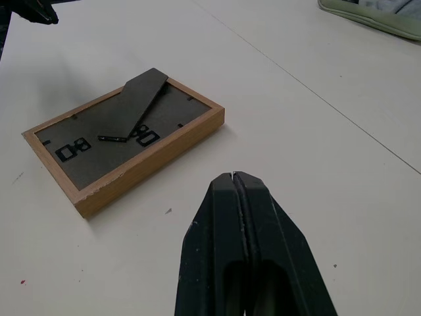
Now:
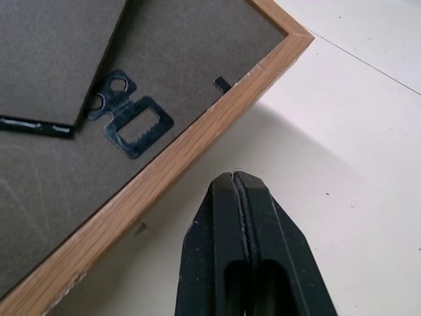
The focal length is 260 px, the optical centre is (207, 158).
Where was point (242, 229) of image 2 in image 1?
on the gripper
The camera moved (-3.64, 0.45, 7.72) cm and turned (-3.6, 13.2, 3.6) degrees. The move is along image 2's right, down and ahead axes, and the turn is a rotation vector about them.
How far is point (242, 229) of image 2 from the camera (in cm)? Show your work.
Same point in image 1: it moves with the camera, so can't triangulate
Depth by eye ≈ 6.6 cm
